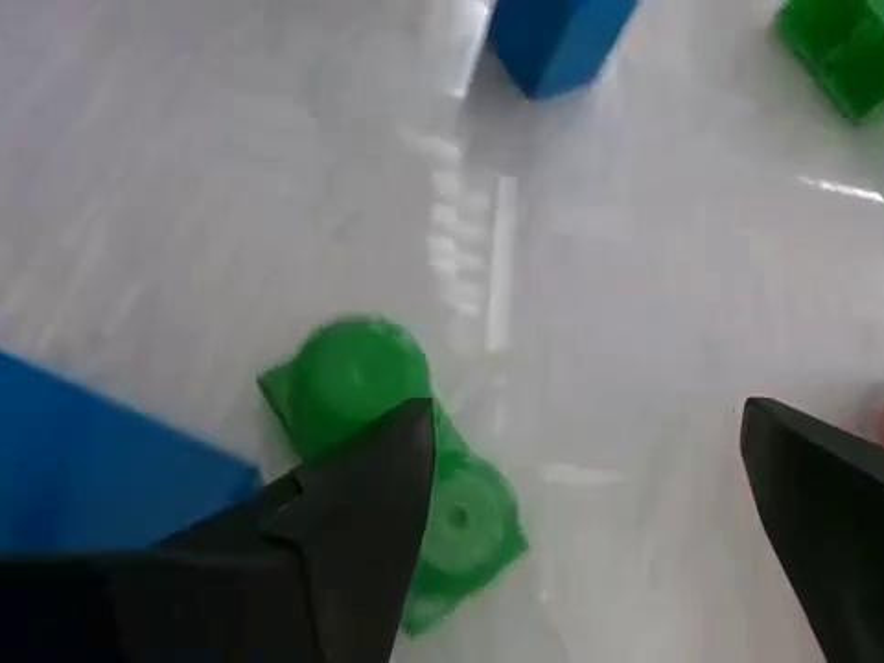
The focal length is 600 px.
distance gripper fingertips→the blue block at (551, 35), in cm? Number only. 13.2
